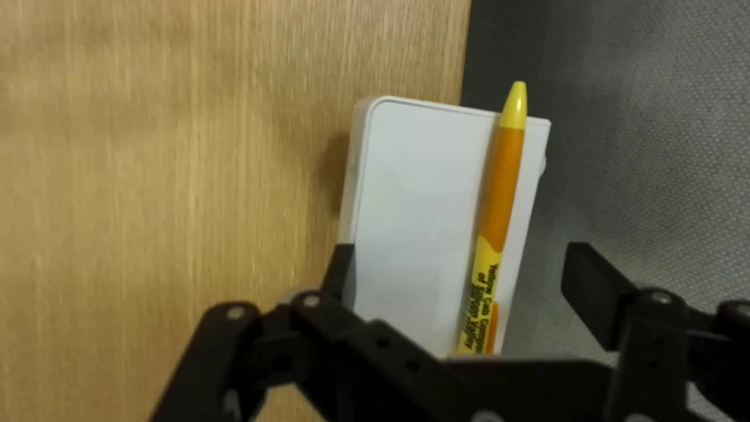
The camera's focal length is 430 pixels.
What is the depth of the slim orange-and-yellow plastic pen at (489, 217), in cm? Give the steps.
Physical size ≈ 1.1 cm
Opposite edges: (478, 216), (509, 221)
Size in the image = √((509 - 478)² + (221 - 216)²) = 31 px
Depth = focal length × physical size / size in the image = 430 × 1.1 / 31 = 15.3 cm
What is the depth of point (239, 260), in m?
0.235
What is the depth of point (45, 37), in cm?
19.7
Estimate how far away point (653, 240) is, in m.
0.218
